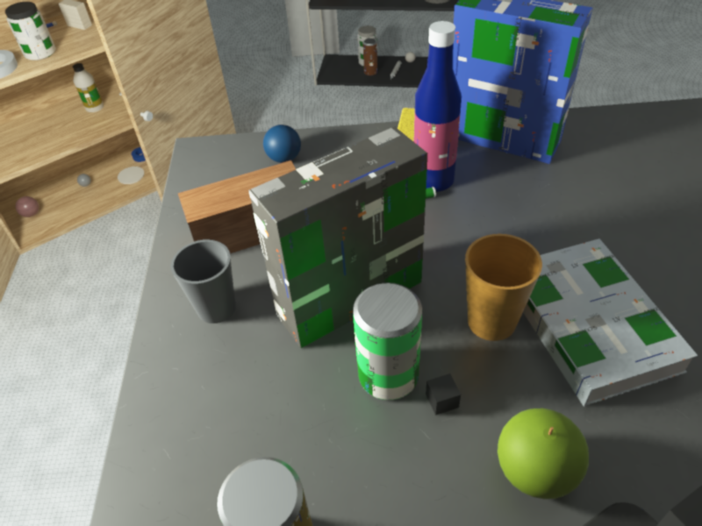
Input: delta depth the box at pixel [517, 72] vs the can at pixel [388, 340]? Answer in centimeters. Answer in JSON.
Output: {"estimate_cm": 25.9}
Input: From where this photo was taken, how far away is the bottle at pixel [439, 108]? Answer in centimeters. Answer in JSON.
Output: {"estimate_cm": 78.4}
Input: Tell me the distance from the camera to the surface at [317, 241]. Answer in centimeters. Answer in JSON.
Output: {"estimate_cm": 61.5}
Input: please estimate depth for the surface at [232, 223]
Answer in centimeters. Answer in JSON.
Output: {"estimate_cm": 79.0}
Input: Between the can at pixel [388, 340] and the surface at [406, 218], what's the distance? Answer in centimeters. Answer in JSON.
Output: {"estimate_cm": 15.5}
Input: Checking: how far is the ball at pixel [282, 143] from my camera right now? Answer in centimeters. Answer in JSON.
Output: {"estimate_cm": 90.7}
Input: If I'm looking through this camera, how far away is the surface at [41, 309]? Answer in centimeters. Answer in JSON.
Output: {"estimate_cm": 173.7}
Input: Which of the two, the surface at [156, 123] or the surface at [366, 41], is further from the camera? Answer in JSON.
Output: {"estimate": "surface at [366, 41]"}
